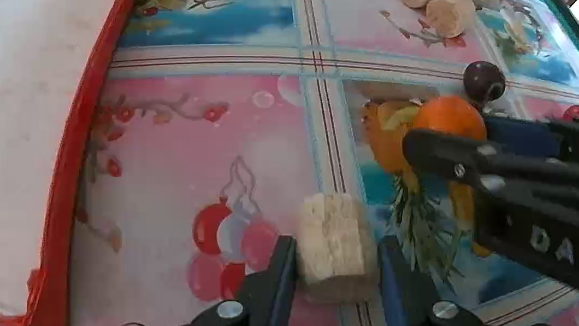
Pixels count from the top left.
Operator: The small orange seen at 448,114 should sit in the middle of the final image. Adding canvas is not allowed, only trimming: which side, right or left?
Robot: left
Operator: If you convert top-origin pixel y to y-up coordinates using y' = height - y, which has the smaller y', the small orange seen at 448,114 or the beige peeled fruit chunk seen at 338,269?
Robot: the beige peeled fruit chunk
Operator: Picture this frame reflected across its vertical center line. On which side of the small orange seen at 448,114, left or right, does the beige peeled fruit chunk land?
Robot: right
